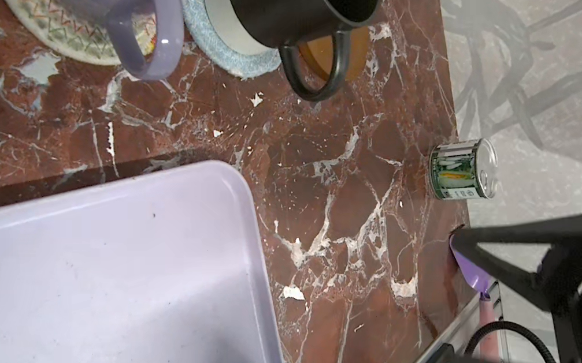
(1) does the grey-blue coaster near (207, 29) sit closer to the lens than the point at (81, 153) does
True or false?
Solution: False
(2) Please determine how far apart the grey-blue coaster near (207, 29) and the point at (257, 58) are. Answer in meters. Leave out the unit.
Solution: 0.049
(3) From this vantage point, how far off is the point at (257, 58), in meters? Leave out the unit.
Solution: 0.316
